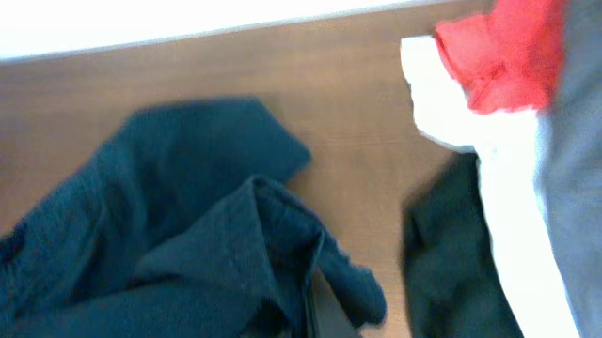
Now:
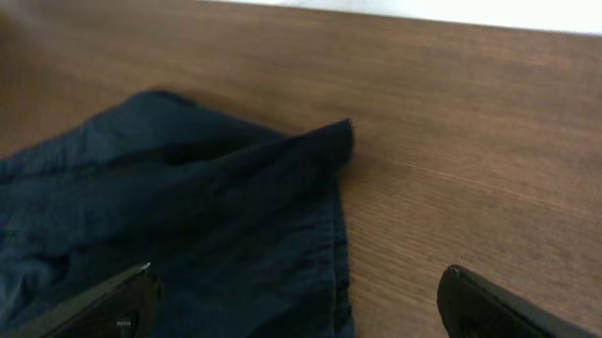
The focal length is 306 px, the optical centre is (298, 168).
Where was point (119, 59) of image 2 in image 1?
[73, 95]
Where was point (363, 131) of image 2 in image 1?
[242, 84]
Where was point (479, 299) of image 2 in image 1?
on the gripper
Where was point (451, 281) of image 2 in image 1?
on the gripper
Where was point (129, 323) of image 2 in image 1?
on the gripper
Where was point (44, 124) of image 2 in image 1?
[25, 154]
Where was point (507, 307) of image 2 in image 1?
on the gripper
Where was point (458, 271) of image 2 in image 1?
on the gripper
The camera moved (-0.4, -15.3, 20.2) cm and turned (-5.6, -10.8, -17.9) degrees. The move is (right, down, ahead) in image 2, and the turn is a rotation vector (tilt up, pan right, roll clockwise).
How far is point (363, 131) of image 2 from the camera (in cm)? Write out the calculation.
Match in image 1: (242, 84)
Lens distortion: small
With the camera's turn undone = (242, 84) rotated by (5.6, 10.8, 17.9) degrees = (332, 47)
Disparity in y = 47 - 131 = -84 px
Pixels from centre = 47 - 168 = -121 px
Depth = (focal length × move down - pixels from centre × move ahead) / disparity = (306 × (-15.3) - (-121) × 20.2) / (-84) = (-4681.8 - (-2444.2)) / (-84) = -2237.6 / (-84) = 26.6 cm
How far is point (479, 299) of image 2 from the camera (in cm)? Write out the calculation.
Match in image 1: it moves with the camera, so can't triangulate
Estimated depth ≈ 7.5 cm
